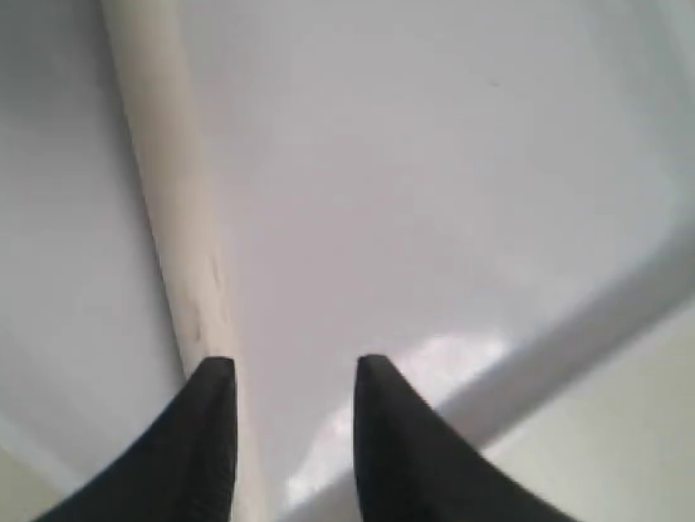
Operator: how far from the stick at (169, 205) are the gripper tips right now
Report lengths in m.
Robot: About 0.057 m straight-line.
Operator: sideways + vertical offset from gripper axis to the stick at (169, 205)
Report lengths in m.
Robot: You'd move 0.030 m left and 0.029 m up.
